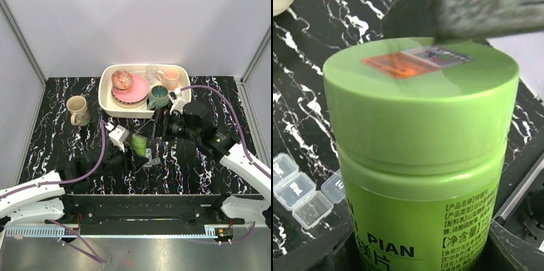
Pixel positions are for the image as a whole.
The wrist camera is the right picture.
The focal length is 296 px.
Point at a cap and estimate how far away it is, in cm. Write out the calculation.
Pixel: (420, 69)
Endpoints: (329, 106), (513, 106)
Apparent size = 513 − 329 = 184 px
Actual size ≈ 4.4 cm
Depth = focal length × actual size ÷ apparent size = 296 × 4.4 ÷ 184 = 7.1 cm
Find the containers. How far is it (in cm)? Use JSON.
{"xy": [296, 192], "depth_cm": 32.3}
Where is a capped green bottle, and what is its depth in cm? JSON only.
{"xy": [424, 198], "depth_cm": 7.4}
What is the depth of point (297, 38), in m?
0.423
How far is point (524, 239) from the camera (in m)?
0.462
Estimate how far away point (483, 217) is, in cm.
8.9
